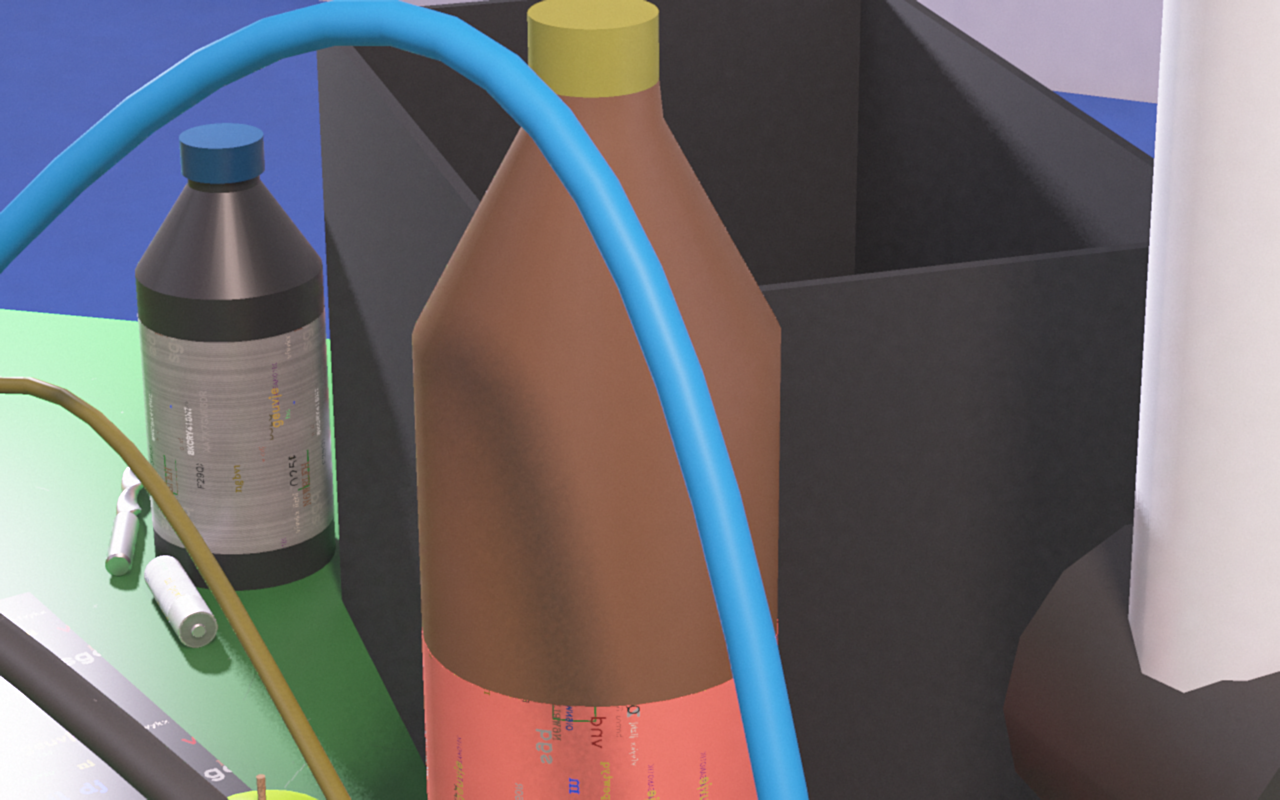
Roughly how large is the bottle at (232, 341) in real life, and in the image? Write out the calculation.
True size ≈ 17.1 cm
Opposite edges: (220, 123), (246, 590)
Size in pixels = √((246 - 220)² + (590 - 123)²) = 468 px
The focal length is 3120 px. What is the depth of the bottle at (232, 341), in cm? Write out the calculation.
Distance = focal length · true size / size in pixels = 3120 · 17.1 / 468 = 114.0 cm
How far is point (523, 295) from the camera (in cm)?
70.9
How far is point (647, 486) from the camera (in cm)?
71.3
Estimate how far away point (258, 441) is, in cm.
112.6
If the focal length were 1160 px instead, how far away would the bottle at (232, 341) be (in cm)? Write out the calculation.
Distance = focal length · true size / size in pixels = 1160 · 17.1 / 468 = 42.4 cm
